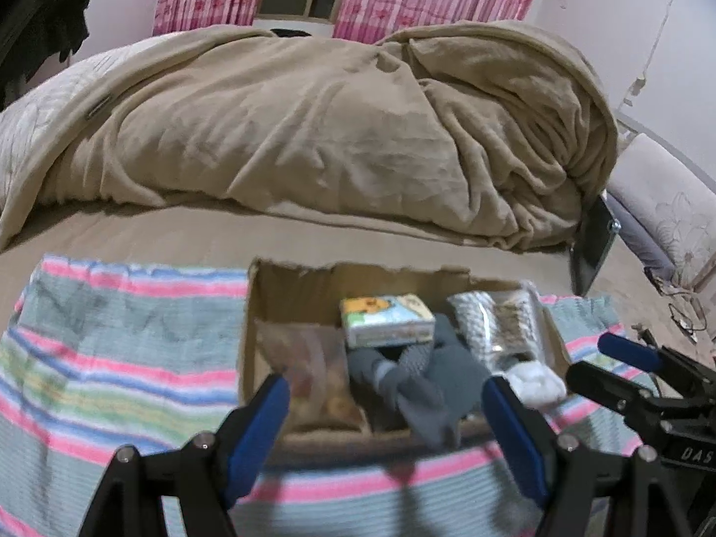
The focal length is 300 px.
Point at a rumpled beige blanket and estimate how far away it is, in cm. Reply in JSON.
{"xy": [336, 130], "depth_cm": 33.3}
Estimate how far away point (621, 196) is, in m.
1.01
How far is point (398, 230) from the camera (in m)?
0.42
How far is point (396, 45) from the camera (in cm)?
45.3
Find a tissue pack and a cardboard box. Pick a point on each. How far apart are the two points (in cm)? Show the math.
Tissue pack: at (385, 320), depth ≈ 21.0 cm
Cardboard box: at (297, 283), depth ≈ 21.8 cm
Offset across the image ≈ 7.1 cm
Depth offset = 21.8 - 21.0 = 0.8 cm
Total distance = √(offset across the image² + depth offset²) = √(7.1² + 0.8²) = 7.1 cm
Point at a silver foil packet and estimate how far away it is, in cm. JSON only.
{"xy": [499, 323], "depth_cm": 23.7}
